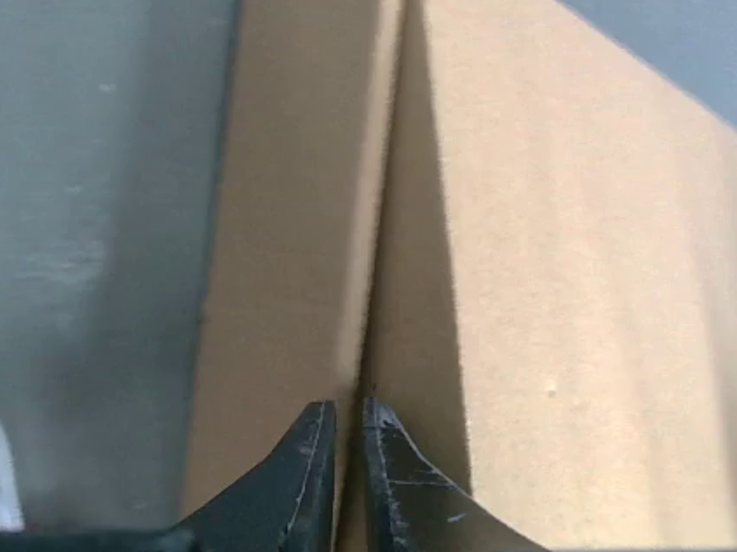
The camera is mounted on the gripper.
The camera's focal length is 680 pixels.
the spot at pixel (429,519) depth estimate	8 cm
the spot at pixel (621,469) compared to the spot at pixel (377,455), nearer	The spot at pixel (377,455)
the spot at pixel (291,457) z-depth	11 cm
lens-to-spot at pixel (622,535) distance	17 cm
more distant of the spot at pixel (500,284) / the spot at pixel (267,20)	The spot at pixel (267,20)
